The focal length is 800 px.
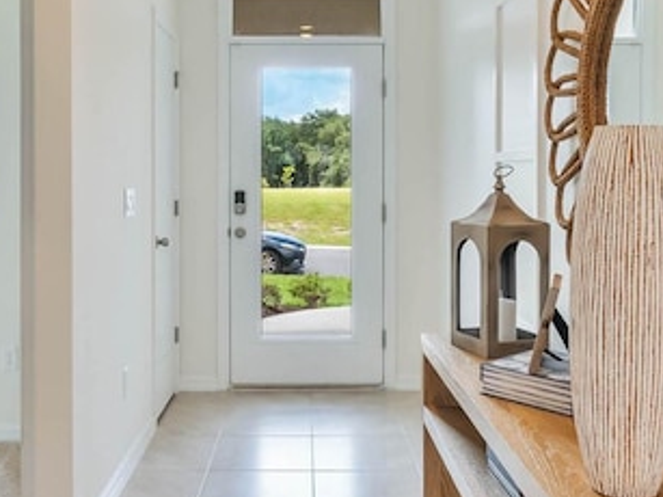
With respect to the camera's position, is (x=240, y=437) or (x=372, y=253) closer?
(x=240, y=437)

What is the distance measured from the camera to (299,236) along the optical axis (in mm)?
4599

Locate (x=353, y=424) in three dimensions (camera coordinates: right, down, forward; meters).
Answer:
(0.10, 0.86, 3.96)

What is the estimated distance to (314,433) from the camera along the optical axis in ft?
12.5

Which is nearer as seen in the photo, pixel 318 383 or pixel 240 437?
pixel 240 437

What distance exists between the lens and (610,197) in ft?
3.72

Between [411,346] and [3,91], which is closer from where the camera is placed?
[3,91]

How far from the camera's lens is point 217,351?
4593 millimetres

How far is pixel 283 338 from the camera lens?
182 inches

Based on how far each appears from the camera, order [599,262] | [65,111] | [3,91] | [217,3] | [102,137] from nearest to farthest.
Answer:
1. [599,262]
2. [65,111]
3. [102,137]
4. [3,91]
5. [217,3]

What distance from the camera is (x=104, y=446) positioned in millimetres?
2891

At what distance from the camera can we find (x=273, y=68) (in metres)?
4.51

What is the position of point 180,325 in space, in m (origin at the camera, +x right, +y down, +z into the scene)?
(-0.86, 0.43, 4.56)

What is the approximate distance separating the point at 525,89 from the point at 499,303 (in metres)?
0.99

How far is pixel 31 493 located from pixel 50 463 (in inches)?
6.6

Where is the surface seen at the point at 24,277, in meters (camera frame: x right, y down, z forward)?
(-0.94, 0.09, 2.45)

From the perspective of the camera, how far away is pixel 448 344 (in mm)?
2211

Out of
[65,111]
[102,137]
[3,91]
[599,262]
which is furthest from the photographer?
[3,91]

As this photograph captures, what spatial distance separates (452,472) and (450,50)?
2764mm

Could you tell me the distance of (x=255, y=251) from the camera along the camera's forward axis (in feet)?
14.9

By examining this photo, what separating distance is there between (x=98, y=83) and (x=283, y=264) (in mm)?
2054

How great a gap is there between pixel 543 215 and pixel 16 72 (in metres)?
2.53

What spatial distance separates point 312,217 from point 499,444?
3.23 metres
